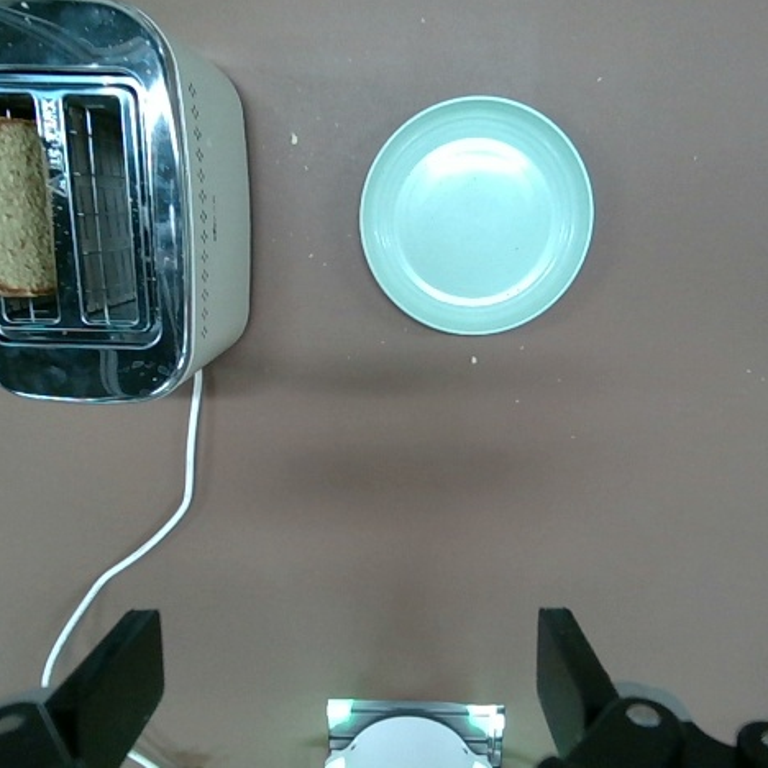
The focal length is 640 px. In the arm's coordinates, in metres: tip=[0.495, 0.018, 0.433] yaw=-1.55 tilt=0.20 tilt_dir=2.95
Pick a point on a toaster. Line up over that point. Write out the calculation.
Toaster: pixel (110, 196)
Going straight down, the gripper lands at: (401, 312)
Offset right in the picture ~ -0.189 m
Offset up in the picture ~ 0.109 m
Picture right, in the arm's axes = (cos(yaw), sin(yaw)) = (cos(-1.55), sin(-1.55)) = (0.021, -1.000)
Picture up, in the arm's axes = (-sin(yaw), cos(yaw)) = (1.000, 0.021)
Move = offset right * picture right + offset up * picture up = -0.189 * (0.021, -1.000) + 0.109 * (1.000, 0.021) = (0.105, 0.191) m
Target = tip + move = (0.495, 0.018) + (0.105, 0.191) = (0.600, 0.209) m
Distance to move = sqrt(0.105**2 + 0.191**2) = 0.218 m
Already lined up (within 0.02 m)? 0.218 >= 0.02, so no
